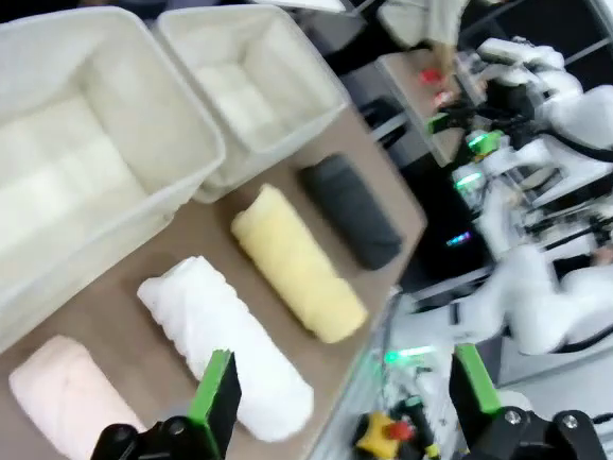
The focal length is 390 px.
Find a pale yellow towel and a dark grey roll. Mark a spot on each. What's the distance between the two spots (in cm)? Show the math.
Pale yellow towel: pixel (269, 231), depth ≈ 44.7 cm
Dark grey roll: pixel (333, 185), depth ≈ 59.4 cm
Gap across the image ≈ 10.7 cm
Depth gap = 59.4 - 44.7 = 14.7 cm
Distance = sqrt(gap across the image^2 + depth gap^2) = sqrt(10.7^2 + 14.7^2) = 18.2 cm
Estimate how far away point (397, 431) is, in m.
0.663
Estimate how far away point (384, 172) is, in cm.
88.7
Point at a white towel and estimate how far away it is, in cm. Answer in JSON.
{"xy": [202, 313], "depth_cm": 33.5}
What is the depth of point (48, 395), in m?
0.205
